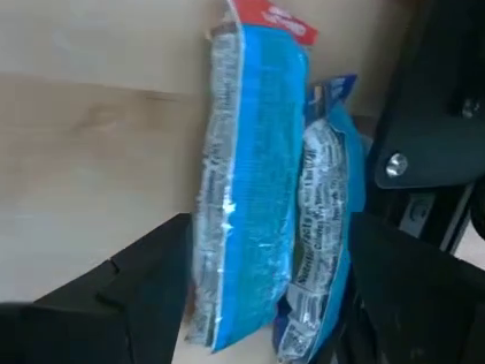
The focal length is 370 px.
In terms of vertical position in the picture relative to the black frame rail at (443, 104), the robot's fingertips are further down.
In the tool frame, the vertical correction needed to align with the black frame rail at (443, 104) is 3 cm up.
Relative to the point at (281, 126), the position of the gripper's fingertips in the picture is lower.
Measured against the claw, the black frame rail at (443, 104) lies right.
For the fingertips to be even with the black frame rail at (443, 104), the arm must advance 4 cm.
